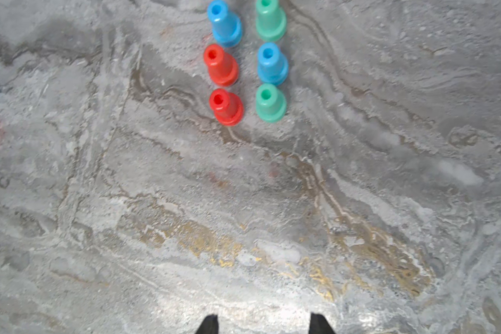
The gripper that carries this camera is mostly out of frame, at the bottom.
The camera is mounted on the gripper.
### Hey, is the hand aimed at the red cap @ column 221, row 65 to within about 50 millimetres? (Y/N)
N

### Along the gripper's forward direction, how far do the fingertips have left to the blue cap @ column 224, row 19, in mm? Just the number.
173

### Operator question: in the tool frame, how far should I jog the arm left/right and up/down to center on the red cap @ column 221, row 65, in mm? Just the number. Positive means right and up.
[-37, 73]

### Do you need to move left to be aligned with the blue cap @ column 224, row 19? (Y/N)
Y

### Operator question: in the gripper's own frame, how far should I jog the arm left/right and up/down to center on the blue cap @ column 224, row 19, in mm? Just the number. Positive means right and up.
[-35, 102]

